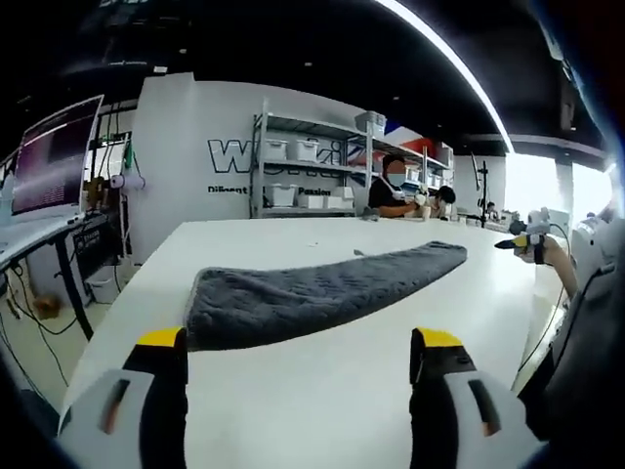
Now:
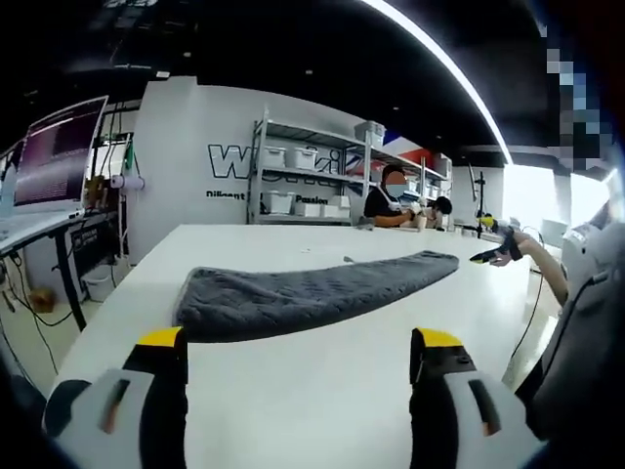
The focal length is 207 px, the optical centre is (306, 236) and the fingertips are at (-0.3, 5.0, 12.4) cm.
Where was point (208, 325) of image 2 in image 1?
[221, 331]
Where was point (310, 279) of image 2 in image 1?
[321, 275]
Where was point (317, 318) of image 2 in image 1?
[334, 317]
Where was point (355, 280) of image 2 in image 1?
[368, 275]
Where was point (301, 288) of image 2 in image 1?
[315, 286]
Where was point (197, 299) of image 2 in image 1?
[207, 302]
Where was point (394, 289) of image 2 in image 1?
[408, 283]
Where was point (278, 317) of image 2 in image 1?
[296, 318]
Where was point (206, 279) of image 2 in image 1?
[215, 280]
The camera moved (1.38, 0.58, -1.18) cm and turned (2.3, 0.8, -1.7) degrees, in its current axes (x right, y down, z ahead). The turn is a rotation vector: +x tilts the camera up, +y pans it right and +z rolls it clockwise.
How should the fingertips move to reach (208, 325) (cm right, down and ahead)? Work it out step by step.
Match in image 1: (221, 331)
Lens distortion: too large to triangulate
Depth by eye: about 18.9 cm
Right of the camera: about -10.5 cm
Down from the camera: about 9.6 cm
Offset = (right, down, depth) - fingertips = (-10.5, 9.6, 18.9) - (-0.3, 5.0, 12.4) = (-10.2, 4.6, 6.5) cm
Would closing now pinch that exact spot? no
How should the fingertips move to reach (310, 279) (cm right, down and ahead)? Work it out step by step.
Match in image 1: (321, 275)
Lens distortion: small
With the camera's turn undone = (321, 275) rotated by (-2.3, -0.8, 1.7) degrees = (317, 284)
Shift in x = 317 - 310 = 7 px, too small to triangulate
Depth by eye: about 35.6 cm
Right of the camera: about 0.7 cm
Down from the camera: about 7.6 cm
Offset = (right, down, depth) - fingertips = (0.7, 7.6, 35.6) - (-0.3, 5.0, 12.4) = (1.0, 2.6, 23.2) cm
Would closing now pinch that exact spot? no
